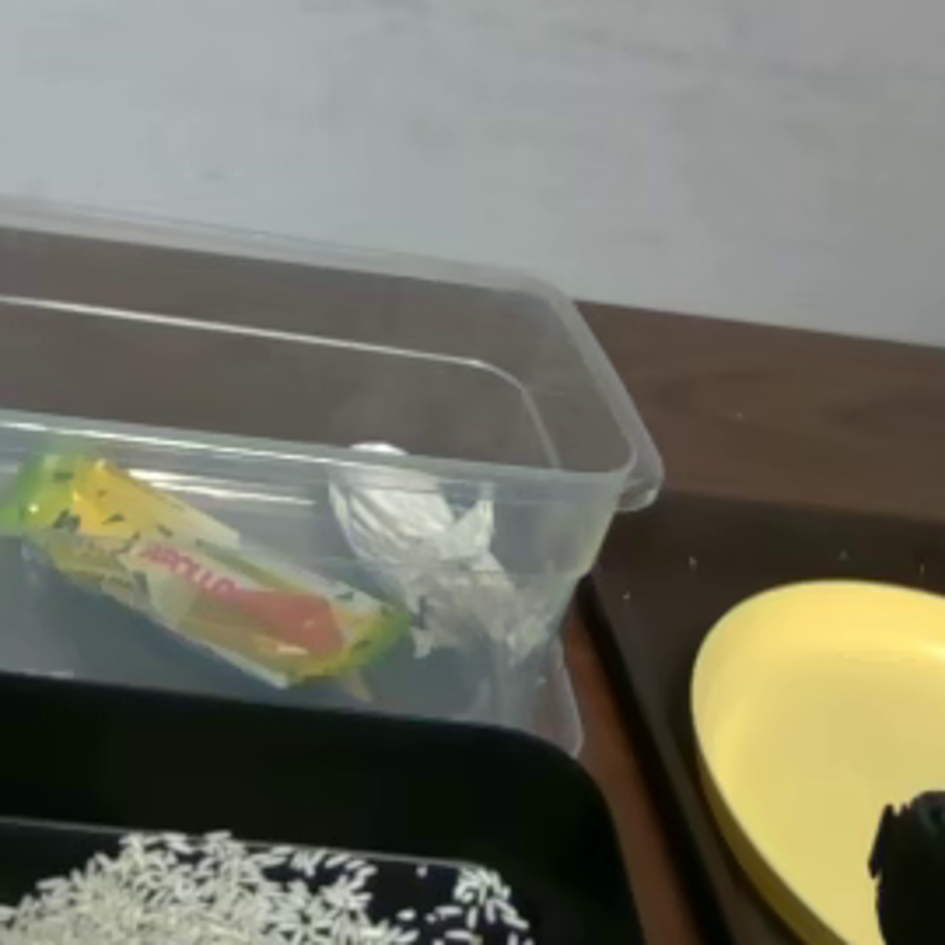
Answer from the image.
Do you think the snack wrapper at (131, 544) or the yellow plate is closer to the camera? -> The snack wrapper
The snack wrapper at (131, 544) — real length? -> 102 millimeters
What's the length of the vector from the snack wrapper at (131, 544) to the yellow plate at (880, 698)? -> 259 millimeters
